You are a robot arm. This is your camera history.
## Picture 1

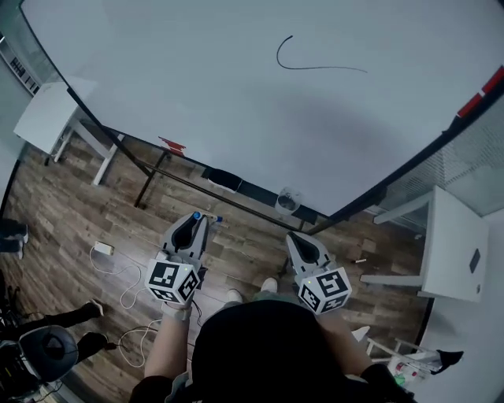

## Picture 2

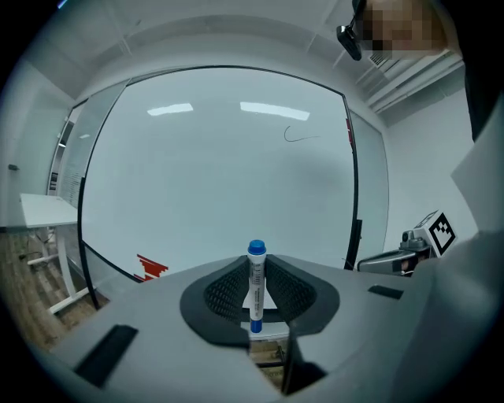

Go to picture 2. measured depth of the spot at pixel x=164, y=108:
31.3 cm
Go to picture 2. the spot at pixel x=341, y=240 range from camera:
32.0 cm
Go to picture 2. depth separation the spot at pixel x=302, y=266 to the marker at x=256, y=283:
2.6 cm
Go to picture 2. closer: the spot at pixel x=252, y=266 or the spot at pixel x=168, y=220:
the spot at pixel x=252, y=266
